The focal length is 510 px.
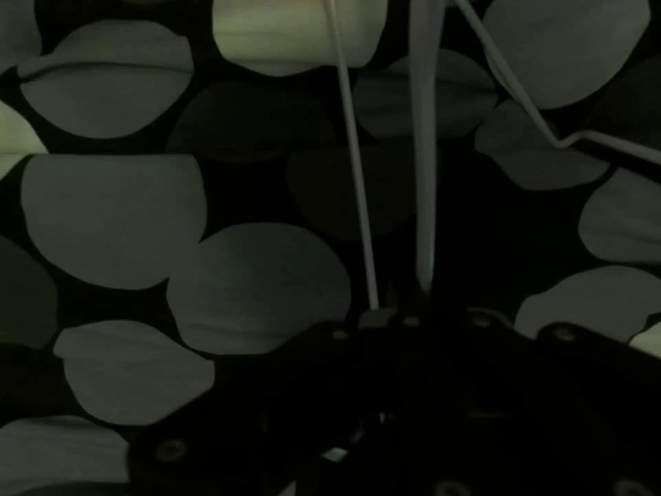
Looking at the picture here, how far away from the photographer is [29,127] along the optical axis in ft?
0.840

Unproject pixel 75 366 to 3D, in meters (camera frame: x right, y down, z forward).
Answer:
(-0.161, 0.075, 0.315)

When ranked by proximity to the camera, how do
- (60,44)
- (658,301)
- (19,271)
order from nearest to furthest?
1. (60,44)
2. (19,271)
3. (658,301)

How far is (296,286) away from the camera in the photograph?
0.285 meters

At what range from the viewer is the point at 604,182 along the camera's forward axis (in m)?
0.279

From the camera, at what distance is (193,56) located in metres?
0.253

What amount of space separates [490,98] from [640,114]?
8.6cm

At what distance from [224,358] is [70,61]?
0.185 m

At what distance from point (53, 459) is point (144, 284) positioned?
0.148 meters

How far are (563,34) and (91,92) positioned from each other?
24.9cm

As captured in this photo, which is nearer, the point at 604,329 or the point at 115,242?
the point at 115,242

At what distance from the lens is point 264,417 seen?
93 mm

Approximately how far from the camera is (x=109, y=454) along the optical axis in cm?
32.8

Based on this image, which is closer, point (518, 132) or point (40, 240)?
point (40, 240)

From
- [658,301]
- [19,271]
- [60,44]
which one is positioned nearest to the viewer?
[60,44]

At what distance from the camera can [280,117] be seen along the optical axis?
0.271 metres

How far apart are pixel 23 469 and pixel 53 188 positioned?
196 mm

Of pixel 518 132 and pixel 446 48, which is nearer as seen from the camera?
pixel 446 48

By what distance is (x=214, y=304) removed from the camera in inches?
11.23

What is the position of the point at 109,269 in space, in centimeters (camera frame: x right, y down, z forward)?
(-12.2, 1.2, 27.6)

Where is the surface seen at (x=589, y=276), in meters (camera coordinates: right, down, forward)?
(0.149, 0.017, 0.294)

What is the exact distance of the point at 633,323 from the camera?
30.5 centimetres

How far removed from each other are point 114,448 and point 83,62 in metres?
0.237
